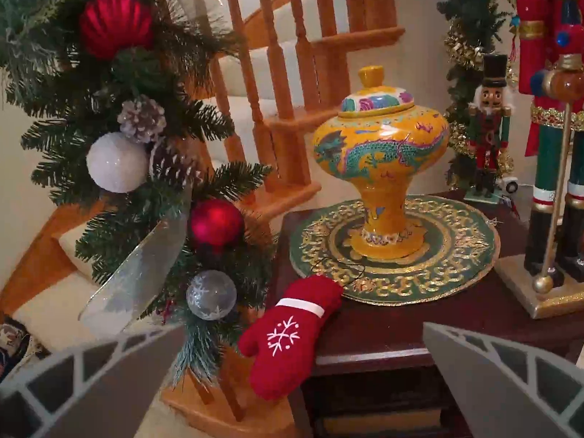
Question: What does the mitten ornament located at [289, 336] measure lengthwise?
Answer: 0.12 metres

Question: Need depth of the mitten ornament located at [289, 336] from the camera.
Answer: 0.30 metres

